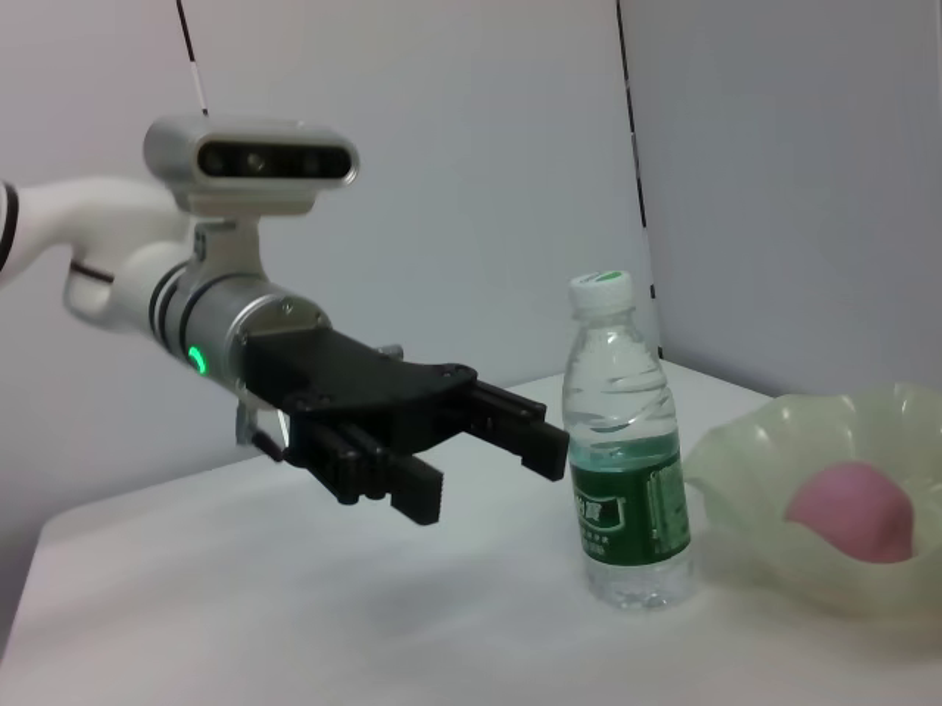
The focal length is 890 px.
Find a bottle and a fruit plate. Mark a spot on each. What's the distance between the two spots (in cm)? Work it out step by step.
Bottle: at (626, 471), depth ≈ 45.3 cm
Fruit plate: at (766, 458), depth ≈ 55.1 cm
Offset across the image ≈ 10.2 cm
Depth offset = 55.1 - 45.3 = 9.8 cm
Total distance = √(offset across the image² + depth offset²) = √(10.2² + 9.8²) = 14.1 cm
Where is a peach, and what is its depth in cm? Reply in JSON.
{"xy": [854, 508], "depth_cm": 45.8}
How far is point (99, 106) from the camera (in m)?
0.76
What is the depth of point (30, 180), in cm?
74.8
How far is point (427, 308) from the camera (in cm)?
88.0
